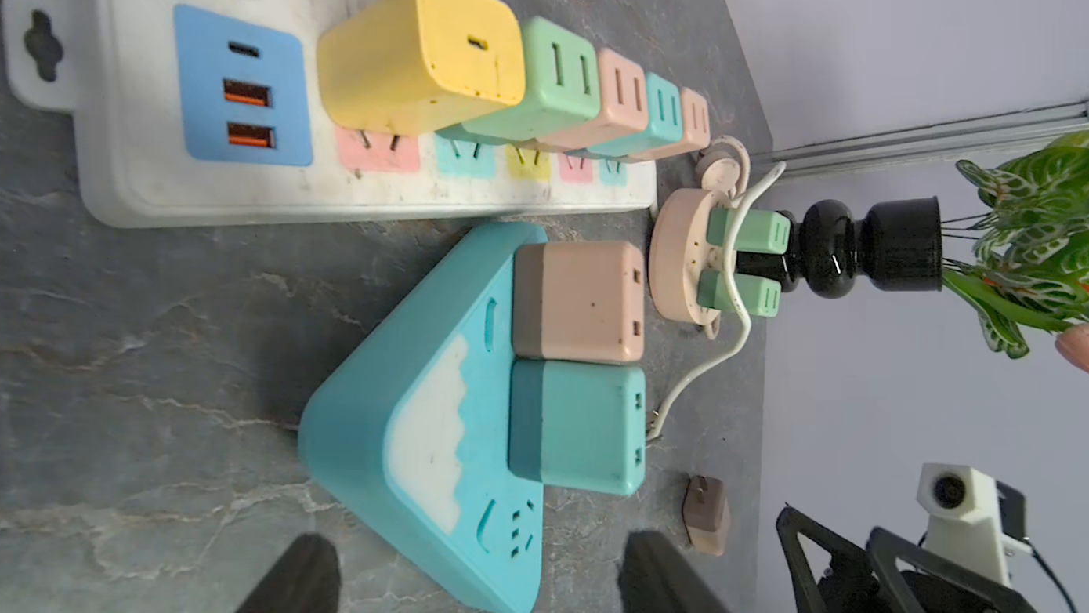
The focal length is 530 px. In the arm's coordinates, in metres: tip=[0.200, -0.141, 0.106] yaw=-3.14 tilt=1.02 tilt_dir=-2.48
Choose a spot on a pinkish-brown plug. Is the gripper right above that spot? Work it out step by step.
Pinkish-brown plug: at (580, 303)
Going straight down, the gripper lands at: (471, 560)
Error right in the picture ≈ 0.094 m
Error up in the picture ≈ 0.044 m
Picture right, in the arm's axes = (cos(yaw), sin(yaw)) = (cos(-3.14), sin(-3.14)) = (-1.000, -0.002)
Picture up, in the arm's axes = (-sin(yaw), cos(yaw)) = (0.002, -1.000)
Move = error right × picture right + error up × picture up = 0.094 × (-1.000, -0.002) + 0.044 × (0.002, -1.000) = (-0.094, -0.044) m
Goal = tip + move = (0.200, -0.141) + (-0.094, -0.044) = (0.106, -0.185) m
Length of the move = √((-0.094)² + (-0.044)²) = 0.104 m
Lined up (within 0.02 m)? 0.104 ≥ 0.02, so no
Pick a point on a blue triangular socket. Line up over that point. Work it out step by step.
Blue triangular socket: at (421, 433)
Going straight down, the gripper lands at: (471, 560)
Error right in the picture ≈ 0.029 m, ignoring height (the point only appears left of the landing spot because of the viewpoint)
Error up in the picture ≈ 0.011 m
Picture right, in the arm's axes = (cos(yaw), sin(yaw)) = (cos(-3.14), sin(-3.14)) = (-1.000, -0.002)
Picture up, in the arm's axes = (-sin(yaw), cos(yaw)) = (0.002, -1.000)
Move = error right × picture right + error up × picture up = 0.029 × (-1.000, -0.002) + 0.011 × (0.002, -1.000) = (-0.029, -0.011) m
Goal = tip + move = (0.200, -0.141) + (-0.029, -0.011) = (0.171, -0.152) m
Length of the move = √((-0.029)² + (-0.011)²) = 0.031 m
Lined up to begin with (within 0.02 m)? 0.031 ≥ 0.02, so no
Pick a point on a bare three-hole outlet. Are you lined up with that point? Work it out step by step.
Bare three-hole outlet: at (513, 527)
Going straight down, the gripper lands at: (471, 560)
Error right in the picture ≈ 0.091 m
Error up in the picture ≈ -0.033 m, ignoring height (the point only appears above the landing spot because of the viewpoint)
Picture right, in the arm's axes = (cos(yaw), sin(yaw)) = (cos(-3.14), sin(-3.14)) = (-1.000, -0.002)
Picture up, in the arm's axes = (-sin(yaw), cos(yaw)) = (0.002, -1.000)
Move = error right × picture right + error up × picture up = 0.091 × (-1.000, -0.002) + (-0.033) × (0.002, -1.000) = (-0.091, 0.033) m
Goal = tip + move = (0.200, -0.141) + (-0.091, 0.033) = (0.109, -0.108) m
Length of the move = √((-0.091)² + 0.033²) = 0.097 m
Lined up (within 0.02 m)? 0.097 ≥ 0.02, so no
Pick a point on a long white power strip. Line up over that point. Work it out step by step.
Long white power strip: at (168, 1)
Going straight down, the gripper lands at: (471, 560)
Error right in the picture ≈ -0.030 m
Error up in the picture ≈ 0.108 m
Picture right, in the arm's axes = (cos(yaw), sin(yaw)) = (cos(-3.14), sin(-3.14)) = (-1.000, -0.002)
Picture up, in the arm's axes = (-sin(yaw), cos(yaw)) = (0.002, -1.000)
Move = error right × picture right + error up × picture up = -0.030 × (-1.000, -0.002) + 0.108 × (0.002, -1.000) = (0.030, -0.108) m
Goal = tip + move = (0.200, -0.141) + (0.030, -0.108) = (0.230, -0.249) m
Length of the move = √(0.030² + (-0.108)²) = 0.112 m
Lined up to begin with (within 0.02 m)? 0.112 ≥ 0.02, so no
